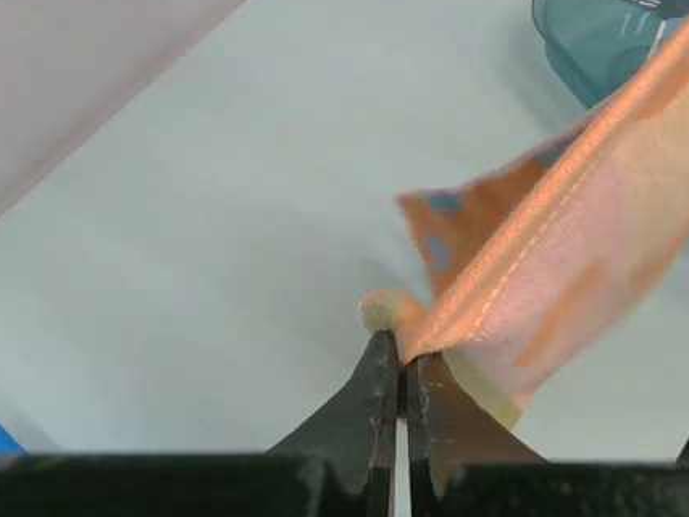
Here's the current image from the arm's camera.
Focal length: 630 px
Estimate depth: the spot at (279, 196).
roughly 67.9 cm

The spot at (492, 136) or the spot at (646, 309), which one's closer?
the spot at (646, 309)

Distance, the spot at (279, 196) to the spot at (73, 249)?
roughly 21.9 cm

